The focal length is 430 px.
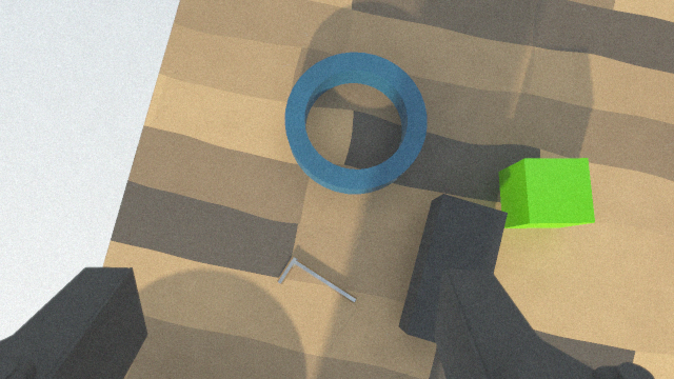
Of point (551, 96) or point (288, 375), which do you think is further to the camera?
point (551, 96)

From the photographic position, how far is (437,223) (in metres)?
0.298

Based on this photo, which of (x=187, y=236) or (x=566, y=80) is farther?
(x=566, y=80)

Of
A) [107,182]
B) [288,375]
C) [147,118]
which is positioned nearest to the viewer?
[288,375]

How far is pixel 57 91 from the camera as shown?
1.251 m

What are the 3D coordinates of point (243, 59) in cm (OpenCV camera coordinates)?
(-7.5, -10.5, 35.0)

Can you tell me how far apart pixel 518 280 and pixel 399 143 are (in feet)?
0.450

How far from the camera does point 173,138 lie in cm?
33.8

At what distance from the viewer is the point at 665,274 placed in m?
0.332

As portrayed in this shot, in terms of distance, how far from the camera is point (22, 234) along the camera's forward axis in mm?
1183

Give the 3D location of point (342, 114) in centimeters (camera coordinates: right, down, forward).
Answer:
(0.5, -6.0, 34.5)

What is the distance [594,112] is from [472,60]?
0.350 ft

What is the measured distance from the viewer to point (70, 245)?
1182 mm

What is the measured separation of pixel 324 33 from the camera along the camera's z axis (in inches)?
14.01

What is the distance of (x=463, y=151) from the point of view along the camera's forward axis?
343 mm

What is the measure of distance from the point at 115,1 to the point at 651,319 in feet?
4.862

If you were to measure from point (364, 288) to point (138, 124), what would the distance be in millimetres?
1121

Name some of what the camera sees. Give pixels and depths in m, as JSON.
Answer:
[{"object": "cube", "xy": [547, 193], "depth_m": 0.294}, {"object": "hex key", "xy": [316, 276], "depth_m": 0.320}, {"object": "block", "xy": [449, 247], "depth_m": 0.296}]
